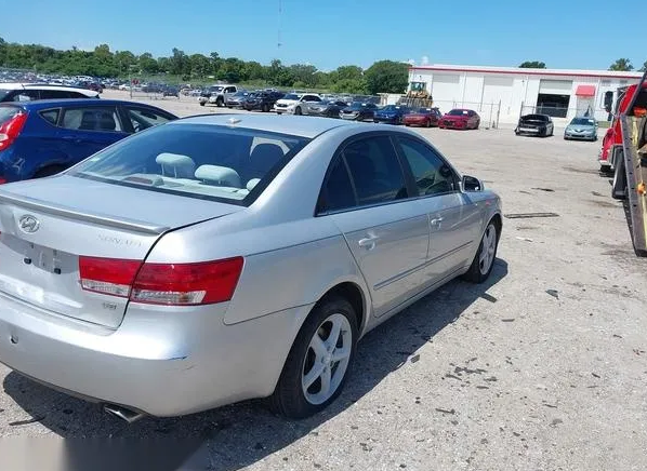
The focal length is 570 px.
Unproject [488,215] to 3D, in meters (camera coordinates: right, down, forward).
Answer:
(1.59, -0.19, 5.52)

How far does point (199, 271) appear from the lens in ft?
7.92

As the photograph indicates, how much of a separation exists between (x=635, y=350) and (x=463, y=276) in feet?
5.78

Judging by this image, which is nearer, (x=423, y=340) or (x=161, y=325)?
(x=161, y=325)

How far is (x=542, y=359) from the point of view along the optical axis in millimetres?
4235

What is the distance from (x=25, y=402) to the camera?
3.25 m

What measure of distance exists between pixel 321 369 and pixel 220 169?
1281 millimetres

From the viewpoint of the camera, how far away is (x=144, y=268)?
7.84 ft

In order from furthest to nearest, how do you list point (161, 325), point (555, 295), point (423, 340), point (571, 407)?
point (555, 295) > point (423, 340) > point (571, 407) > point (161, 325)

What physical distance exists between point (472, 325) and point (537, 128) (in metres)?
36.9

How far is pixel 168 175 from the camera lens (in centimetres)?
332

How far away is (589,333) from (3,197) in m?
4.39

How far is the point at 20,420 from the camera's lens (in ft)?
10.0

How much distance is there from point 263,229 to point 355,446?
49.5 inches

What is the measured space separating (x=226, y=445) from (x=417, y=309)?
2515 mm

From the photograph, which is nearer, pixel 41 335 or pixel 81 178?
pixel 41 335

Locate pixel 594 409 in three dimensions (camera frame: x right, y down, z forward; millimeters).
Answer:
(1693, 1091, 3551)

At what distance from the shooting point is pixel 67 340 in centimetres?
249

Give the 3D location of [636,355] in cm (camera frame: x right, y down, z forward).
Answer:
(242, 93, 439)

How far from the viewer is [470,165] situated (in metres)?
17.6

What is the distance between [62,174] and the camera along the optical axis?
352 centimetres

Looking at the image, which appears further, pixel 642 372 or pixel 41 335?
pixel 642 372

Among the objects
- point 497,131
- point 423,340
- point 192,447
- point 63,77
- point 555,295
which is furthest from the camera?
point 63,77
